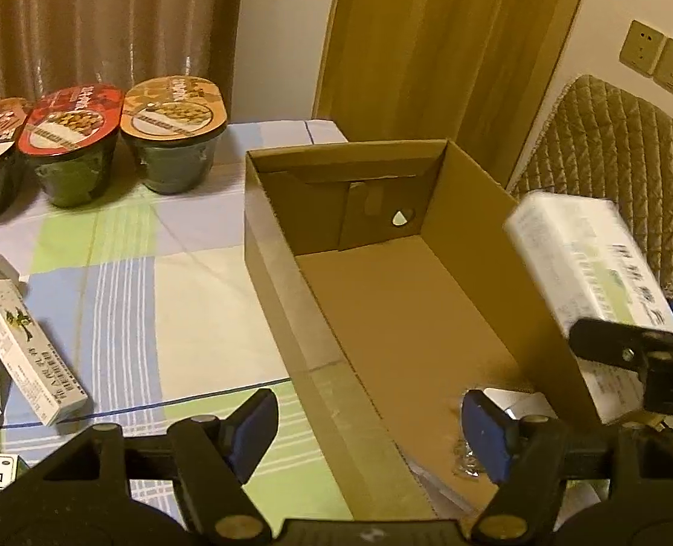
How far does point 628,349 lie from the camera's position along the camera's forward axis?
0.484ft

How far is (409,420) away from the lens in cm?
35.0

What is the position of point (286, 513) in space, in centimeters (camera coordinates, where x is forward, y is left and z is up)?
(28.0, 3.7, -16.5)

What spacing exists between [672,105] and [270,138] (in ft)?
2.20

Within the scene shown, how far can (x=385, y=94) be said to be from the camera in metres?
0.73

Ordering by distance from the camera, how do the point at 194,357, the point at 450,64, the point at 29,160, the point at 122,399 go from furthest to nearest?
the point at 450,64 → the point at 29,160 → the point at 194,357 → the point at 122,399

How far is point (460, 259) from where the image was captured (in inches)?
18.30

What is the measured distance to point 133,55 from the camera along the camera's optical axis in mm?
1225

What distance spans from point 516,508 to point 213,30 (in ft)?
4.99

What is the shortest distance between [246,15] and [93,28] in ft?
1.68

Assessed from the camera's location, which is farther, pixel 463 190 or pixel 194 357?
pixel 463 190

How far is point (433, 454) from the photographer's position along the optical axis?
330 millimetres

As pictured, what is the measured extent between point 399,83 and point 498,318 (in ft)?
1.56

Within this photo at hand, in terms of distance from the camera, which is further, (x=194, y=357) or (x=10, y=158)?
(x=10, y=158)

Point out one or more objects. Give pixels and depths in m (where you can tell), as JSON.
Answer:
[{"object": "open cardboard box", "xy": [284, 291]}, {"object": "quilted chair", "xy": [635, 177], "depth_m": 0.622}, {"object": "long white carton", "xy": [28, 352], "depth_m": 0.276}]

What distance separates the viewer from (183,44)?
1.26 meters

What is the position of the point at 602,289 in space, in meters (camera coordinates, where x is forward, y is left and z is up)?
(0.186, -0.124, -0.007)

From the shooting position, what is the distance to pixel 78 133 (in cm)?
43.3
